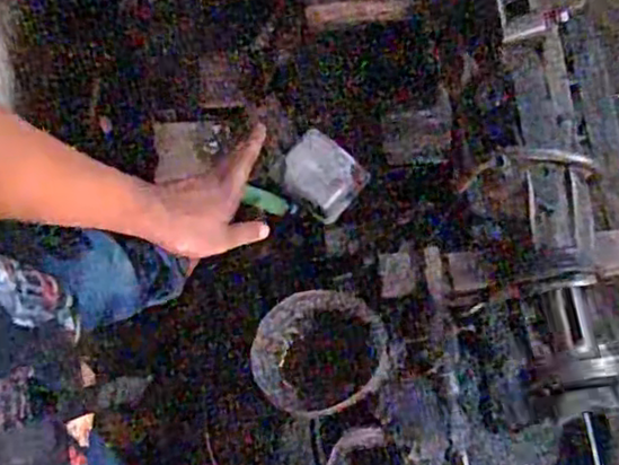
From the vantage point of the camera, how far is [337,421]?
0.70 meters

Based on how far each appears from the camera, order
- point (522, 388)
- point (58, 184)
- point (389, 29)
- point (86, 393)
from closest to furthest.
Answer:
point (58, 184) < point (86, 393) < point (522, 388) < point (389, 29)

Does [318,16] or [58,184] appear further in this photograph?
[318,16]

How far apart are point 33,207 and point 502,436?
439mm

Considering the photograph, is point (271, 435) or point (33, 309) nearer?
point (33, 309)

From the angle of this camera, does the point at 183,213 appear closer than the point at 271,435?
Yes

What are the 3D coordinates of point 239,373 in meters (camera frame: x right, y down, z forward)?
(-0.067, 0.134, 0.716)

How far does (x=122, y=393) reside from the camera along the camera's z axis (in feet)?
2.29

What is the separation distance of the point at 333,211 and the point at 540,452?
0.988ft

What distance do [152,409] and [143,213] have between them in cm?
23.2

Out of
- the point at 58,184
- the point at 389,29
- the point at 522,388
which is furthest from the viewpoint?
the point at 389,29

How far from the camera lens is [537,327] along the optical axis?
658 mm

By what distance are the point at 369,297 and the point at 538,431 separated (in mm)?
192

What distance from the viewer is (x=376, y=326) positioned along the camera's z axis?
2.326 ft

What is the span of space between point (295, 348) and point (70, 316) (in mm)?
221

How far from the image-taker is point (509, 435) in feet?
2.17

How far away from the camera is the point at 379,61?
0.87m

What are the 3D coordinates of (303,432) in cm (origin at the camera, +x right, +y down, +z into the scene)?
(-0.5, 18.8, 70.3)

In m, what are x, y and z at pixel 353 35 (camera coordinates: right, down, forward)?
(0.052, -0.232, 0.881)

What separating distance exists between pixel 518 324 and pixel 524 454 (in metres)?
0.11

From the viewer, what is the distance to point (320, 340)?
71.9 centimetres

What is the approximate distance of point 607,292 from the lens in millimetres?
722

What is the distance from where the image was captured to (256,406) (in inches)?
28.04
